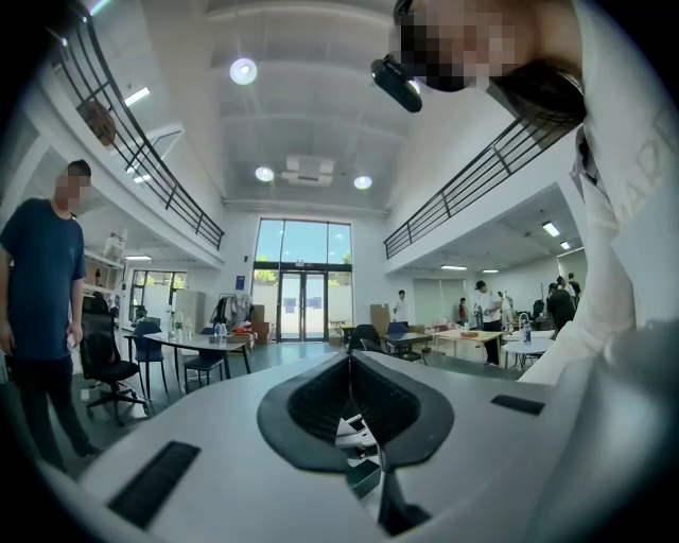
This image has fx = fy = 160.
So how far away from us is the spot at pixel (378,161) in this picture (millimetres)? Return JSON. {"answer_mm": 4705}
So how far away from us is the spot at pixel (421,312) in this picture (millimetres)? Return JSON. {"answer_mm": 5552}
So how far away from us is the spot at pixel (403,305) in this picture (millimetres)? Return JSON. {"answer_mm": 5411}
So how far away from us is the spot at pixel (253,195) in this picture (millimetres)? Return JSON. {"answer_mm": 5045}
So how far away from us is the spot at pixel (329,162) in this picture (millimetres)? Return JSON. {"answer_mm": 4304}
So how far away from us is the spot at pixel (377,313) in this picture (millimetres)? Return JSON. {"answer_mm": 5206}
